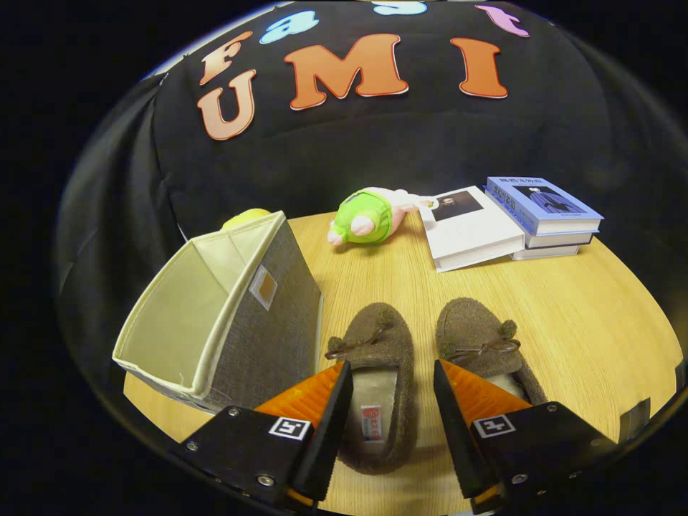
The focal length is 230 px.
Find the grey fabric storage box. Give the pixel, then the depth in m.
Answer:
(265,322), 0.189 m

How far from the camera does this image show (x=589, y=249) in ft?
0.93

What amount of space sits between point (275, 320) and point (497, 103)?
2.655 ft

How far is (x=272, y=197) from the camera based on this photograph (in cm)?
80.6

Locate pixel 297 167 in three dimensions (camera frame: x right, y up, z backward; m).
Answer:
(-0.168, 0.340, -0.719)

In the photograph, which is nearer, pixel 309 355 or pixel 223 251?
pixel 309 355

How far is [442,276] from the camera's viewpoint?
35.5 centimetres

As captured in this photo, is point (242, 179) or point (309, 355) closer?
point (309, 355)

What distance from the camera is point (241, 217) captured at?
56.6 cm

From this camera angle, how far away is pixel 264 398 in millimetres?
142

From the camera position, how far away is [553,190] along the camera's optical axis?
333 mm

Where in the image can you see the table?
(595, 322)

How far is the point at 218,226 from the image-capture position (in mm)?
947

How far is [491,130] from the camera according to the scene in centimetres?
49.9

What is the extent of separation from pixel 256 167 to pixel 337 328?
0.71m

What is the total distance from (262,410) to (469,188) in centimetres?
60.4

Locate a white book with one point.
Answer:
[469,228]

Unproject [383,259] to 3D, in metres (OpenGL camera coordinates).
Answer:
(0.075, -0.002, -0.448)

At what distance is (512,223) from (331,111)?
24.09 inches

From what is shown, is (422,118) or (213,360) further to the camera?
(422,118)
